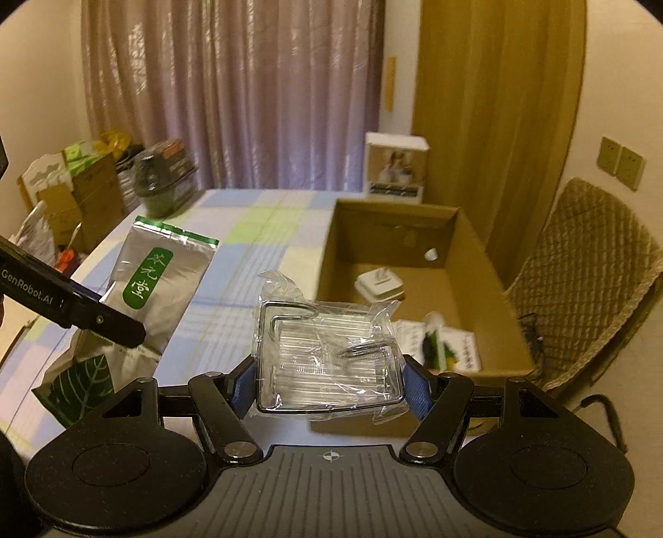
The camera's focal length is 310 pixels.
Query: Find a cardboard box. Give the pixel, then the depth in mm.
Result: [489, 290], 355 millimetres
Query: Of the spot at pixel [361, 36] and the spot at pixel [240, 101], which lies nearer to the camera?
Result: the spot at pixel [361, 36]
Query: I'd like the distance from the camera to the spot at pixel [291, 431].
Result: around 328 millimetres
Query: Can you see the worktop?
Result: yep
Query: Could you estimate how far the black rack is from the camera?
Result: no black rack in view
